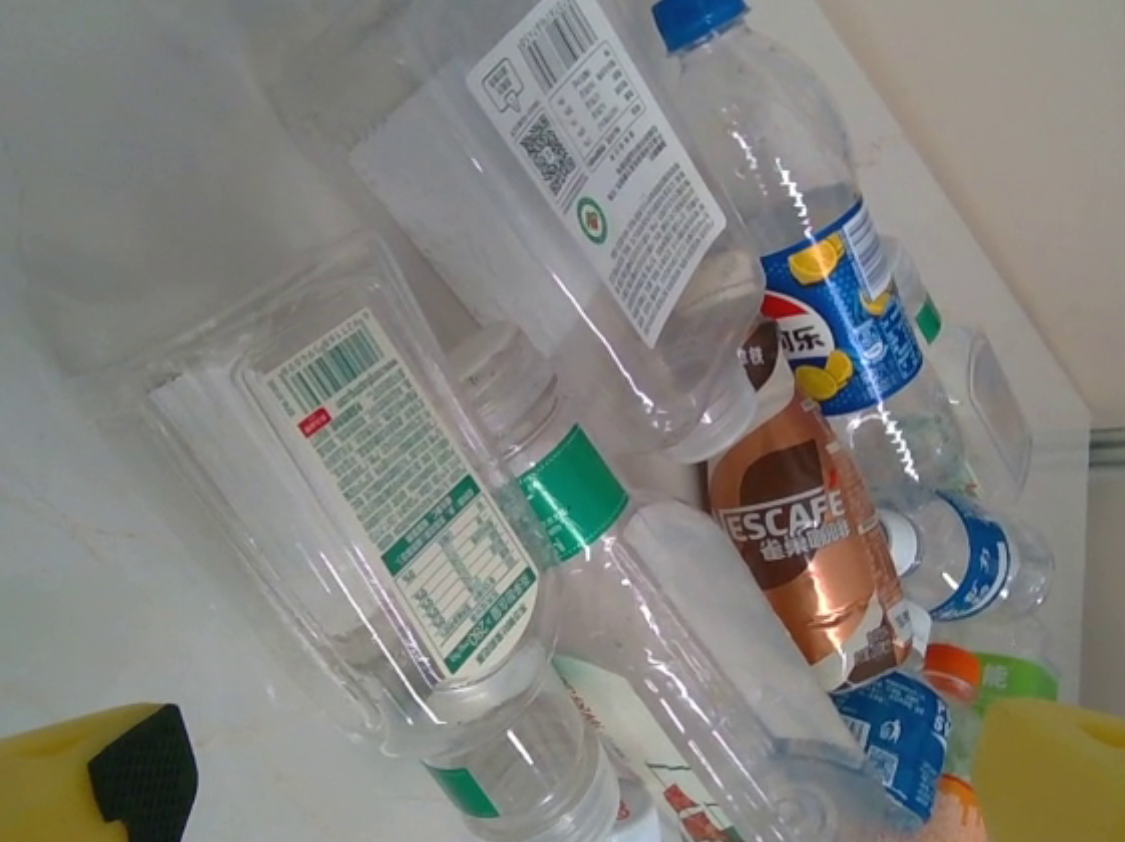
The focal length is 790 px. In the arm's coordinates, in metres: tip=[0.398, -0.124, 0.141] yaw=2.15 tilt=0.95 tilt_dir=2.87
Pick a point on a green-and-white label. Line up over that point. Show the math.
Green-and-white label: pixel (357, 417)
Going straight down, the gripper lands at: (192, 650)
Offset right in the image ≈ 0.005 m
Offset up in the image ≈ 0.047 m
Image right, in the arm's axes = (cos(yaw), sin(yaw)) = (cos(2.15), sin(2.15)) = (-0.547, 0.837)
Image up, in the arm's axes = (-sin(yaw), cos(yaw)) = (-0.837, -0.547)
Move = offset right · image right + offset up · image up = 0.005 · (-0.547, 0.837) + 0.047 · (-0.837, -0.547) = (-0.042, -0.022) m
New position = tip + move = (0.398, -0.124) + (-0.042, -0.022) = (0.356, -0.146) m
Distance to move = √((-0.042)² + (-0.022)²) = 0.047 m
Lined up already (within 0.02 m)? 0.047 ≥ 0.02, so no
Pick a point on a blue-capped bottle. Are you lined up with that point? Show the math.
Blue-capped bottle: pixel (763, 119)
Going straight down, the gripper lands at: (192, 650)
Offset right in the image ≈ 0.172 m
Offset up in the image ≈ 0.173 m
Image right, in the arm's axes = (cos(yaw), sin(yaw)) = (cos(2.15), sin(2.15)) = (-0.547, 0.837)
Image up, in the arm's axes = (-sin(yaw), cos(yaw)) = (-0.837, -0.547)
Move = offset right · image right + offset up · image up = 0.172 · (-0.547, 0.837) + 0.173 · (-0.837, -0.547) = (-0.239, 0.049) m
New position = tip + move = (0.398, -0.124) + (-0.239, 0.049) = (0.159, -0.075) m
Distance to move = √((-0.239)² + 0.049²) = 0.244 m
Lined up (within 0.02 m)? 0.244 ≥ 0.02, so no
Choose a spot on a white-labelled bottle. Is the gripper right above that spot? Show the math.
White-labelled bottle: pixel (969, 560)
Going straight down, the gripper lands at: (192, 650)
Offset right in the image ≈ 0.306 m
Offset up in the image ≈ 0.011 m
Image right, in the arm's axes = (cos(yaw), sin(yaw)) = (cos(2.15), sin(2.15)) = (-0.547, 0.837)
Image up, in the arm's axes = (-sin(yaw), cos(yaw)) = (-0.837, -0.547)
Move = offset right · image right + offset up · image up = 0.306 · (-0.547, 0.837) + 0.011 · (-0.837, -0.547) = (-0.177, 0.250) m
New position = tip + move = (0.398, -0.124) + (-0.177, 0.250) = (0.221, 0.126) m
Distance to move = √((-0.177)² + 0.250²) = 0.306 m
Lined up (within 0.02 m)? 0.306 ≥ 0.02, so no
